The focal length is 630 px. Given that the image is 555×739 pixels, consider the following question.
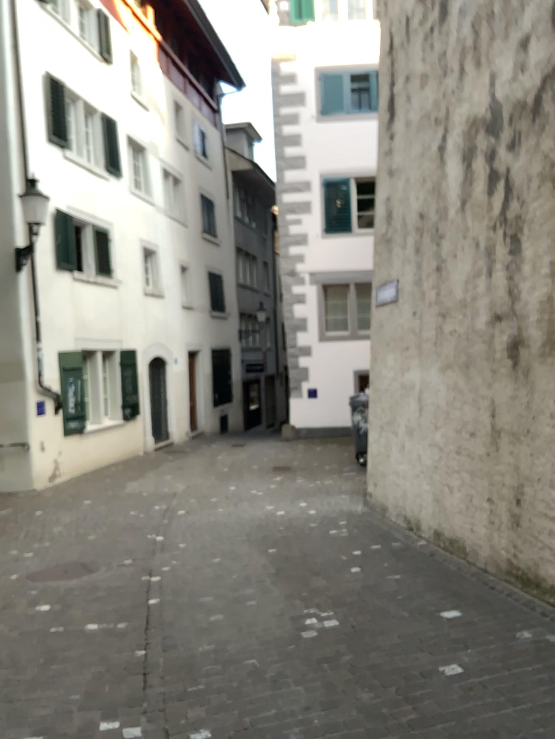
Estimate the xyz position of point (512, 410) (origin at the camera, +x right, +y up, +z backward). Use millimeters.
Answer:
(1645, -340, -4375)

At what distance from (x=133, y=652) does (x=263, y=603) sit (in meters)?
1.04

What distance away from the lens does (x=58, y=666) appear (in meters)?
3.58

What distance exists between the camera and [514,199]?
4.26m

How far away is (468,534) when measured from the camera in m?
4.86

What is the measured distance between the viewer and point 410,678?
3096 millimetres

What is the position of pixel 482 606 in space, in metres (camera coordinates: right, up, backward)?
(1.33, -1.58, -4.04)

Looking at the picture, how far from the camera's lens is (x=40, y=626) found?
4344 millimetres

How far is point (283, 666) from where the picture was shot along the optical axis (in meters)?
3.36

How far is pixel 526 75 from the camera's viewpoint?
4168mm

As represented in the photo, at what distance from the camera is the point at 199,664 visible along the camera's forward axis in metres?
3.50

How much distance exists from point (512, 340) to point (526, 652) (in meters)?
2.03

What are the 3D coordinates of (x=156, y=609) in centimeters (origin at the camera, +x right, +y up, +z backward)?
(-88, -182, -458)

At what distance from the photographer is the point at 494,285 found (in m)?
4.51

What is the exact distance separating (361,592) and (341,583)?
27 centimetres
